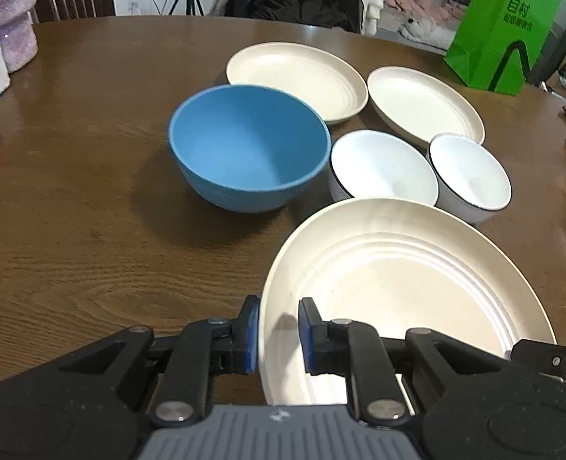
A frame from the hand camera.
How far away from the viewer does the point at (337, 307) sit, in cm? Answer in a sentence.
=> The camera sees the point at (337, 307) at a depth of 18.3 cm.
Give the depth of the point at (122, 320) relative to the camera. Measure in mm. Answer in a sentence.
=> The z-distance from the camera to the point at (122, 320) is 286 mm.
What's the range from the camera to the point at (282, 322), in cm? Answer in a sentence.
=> Along the camera's viewing axis, the point at (282, 322) is 15.8 cm out.
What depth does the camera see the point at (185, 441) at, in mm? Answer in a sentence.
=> The point at (185, 441) sits 52 mm from the camera.
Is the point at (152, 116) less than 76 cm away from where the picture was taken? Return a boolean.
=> true
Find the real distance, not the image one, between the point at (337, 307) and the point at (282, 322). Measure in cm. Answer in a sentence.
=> Between the point at (337, 307) and the point at (282, 322), the distance is 3.8 cm.
